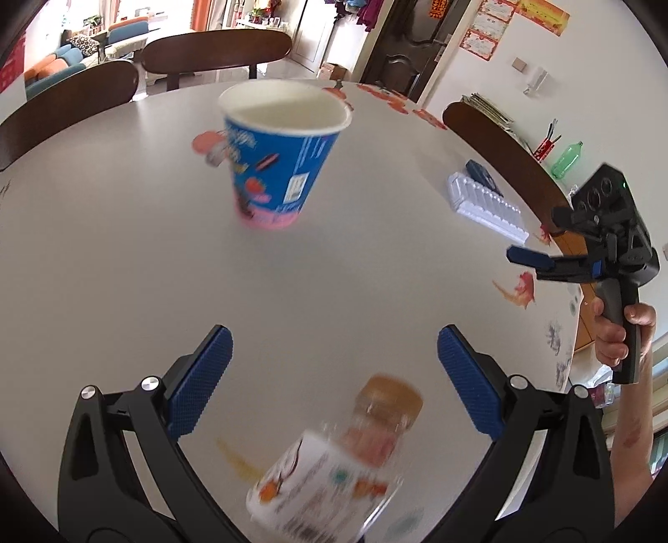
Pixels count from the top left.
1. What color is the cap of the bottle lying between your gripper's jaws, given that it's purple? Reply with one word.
Brown
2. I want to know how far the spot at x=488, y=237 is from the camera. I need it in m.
The spot at x=488, y=237 sits about 0.313m away.
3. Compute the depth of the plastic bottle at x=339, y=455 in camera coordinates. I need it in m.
About 0.128m from the camera.
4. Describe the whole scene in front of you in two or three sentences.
A pale table with leaf decorations fills most of the view, holding a paper cup, a bottle with a fruit-patterned label, and a few small items near the right edge. Dark wooden chairs surround the table, and a room with a sofa and doors is visible behind it. On the right, a person's hand holds another black gripper device.
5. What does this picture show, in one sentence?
It shows a home dining area seen from above your open gripper, with a cup and a bottle on a light-colored table and a hand holding a second gripper at the right.
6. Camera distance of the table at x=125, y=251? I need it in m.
Approximately 0.156m.
